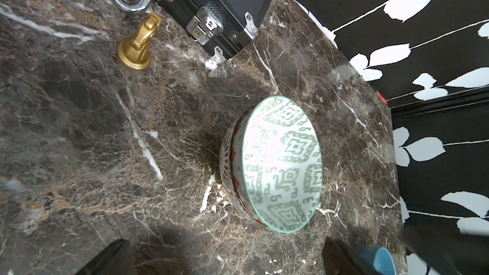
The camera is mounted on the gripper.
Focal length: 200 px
how far is the pale patterned bowl at [271, 167] in front of gripper along the direction its pointing -> 132 millimeters.
How much lateral travel brings the tool tip in line with the pale patterned bowl at [271, 167]? -> Right 52 millimeters.
which way to nudge the arm for the small gold chess knight at [134, 55], left or right -> Left.
Homework: in the wrist camera image, how far above or below the gripper axis is the small gold chess knight at [134, 55]? -> Up 68 millimeters.
